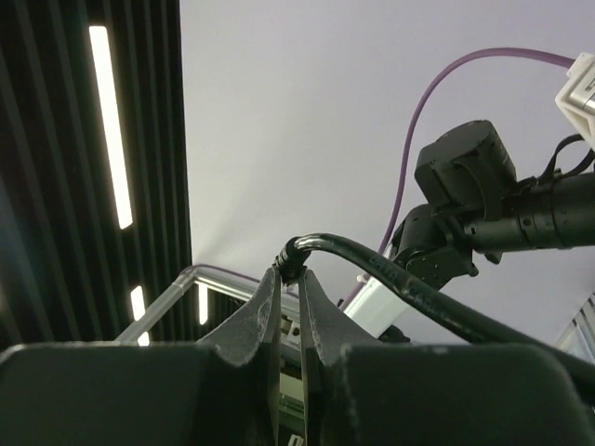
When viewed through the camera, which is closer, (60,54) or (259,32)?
(259,32)

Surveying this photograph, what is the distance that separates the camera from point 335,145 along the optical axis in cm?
75.8

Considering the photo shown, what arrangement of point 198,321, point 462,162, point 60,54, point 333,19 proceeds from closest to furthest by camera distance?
point 462,162, point 333,19, point 60,54, point 198,321

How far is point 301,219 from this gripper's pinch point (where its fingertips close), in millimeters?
730

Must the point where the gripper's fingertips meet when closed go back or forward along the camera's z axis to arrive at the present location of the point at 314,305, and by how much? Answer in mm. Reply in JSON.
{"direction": "back", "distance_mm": 49}

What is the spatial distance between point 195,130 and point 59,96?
152.6cm

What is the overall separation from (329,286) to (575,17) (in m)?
0.708

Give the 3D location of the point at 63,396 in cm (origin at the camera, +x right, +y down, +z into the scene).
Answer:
(-2.1, 1.5, 3.2)

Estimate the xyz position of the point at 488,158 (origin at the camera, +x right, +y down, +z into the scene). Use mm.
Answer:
(148, -50, 278)

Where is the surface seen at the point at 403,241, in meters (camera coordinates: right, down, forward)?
(0.110, 0.018, 0.373)

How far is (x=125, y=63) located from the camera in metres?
2.247

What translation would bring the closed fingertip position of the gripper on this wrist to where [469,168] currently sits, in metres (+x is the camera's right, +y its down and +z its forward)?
(0.136, -0.064, 0.132)

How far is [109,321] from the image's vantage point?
2555 millimetres

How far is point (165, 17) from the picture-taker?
2480mm

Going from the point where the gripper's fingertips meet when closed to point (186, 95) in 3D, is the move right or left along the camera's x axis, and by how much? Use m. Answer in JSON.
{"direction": "left", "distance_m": 0.247}

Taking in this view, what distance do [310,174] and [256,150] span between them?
13.6 cm

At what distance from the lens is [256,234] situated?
3.110ft

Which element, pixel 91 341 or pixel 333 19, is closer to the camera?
pixel 333 19

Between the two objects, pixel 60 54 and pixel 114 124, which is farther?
pixel 114 124

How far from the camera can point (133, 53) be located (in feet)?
7.498

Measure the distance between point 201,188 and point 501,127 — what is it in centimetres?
68.2

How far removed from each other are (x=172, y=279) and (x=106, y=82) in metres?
1.673

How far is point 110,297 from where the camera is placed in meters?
2.510

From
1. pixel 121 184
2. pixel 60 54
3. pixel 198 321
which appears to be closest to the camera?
pixel 60 54

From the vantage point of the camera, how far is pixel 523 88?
1.951 feet

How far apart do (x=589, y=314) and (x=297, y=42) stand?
77.8 cm

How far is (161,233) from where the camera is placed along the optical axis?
290.7 cm
